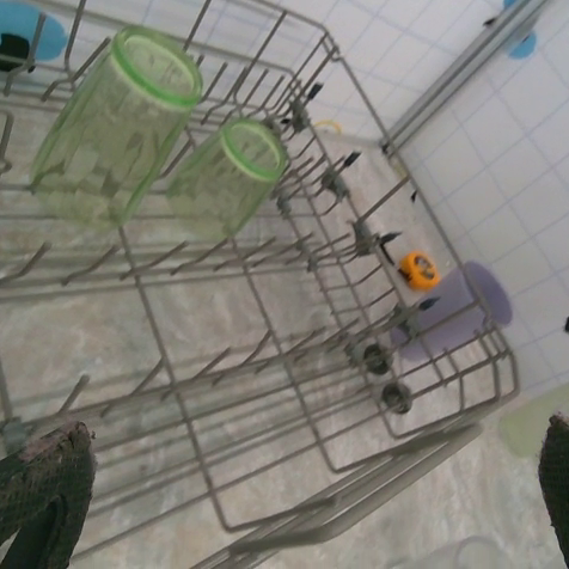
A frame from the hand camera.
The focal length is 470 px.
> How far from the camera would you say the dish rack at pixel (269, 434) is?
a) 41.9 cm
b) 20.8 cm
a
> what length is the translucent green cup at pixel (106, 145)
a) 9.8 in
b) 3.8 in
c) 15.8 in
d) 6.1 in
d
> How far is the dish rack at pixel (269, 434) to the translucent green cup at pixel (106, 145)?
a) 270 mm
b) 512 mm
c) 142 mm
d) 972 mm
a
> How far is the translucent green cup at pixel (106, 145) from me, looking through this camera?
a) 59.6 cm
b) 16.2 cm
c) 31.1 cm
c
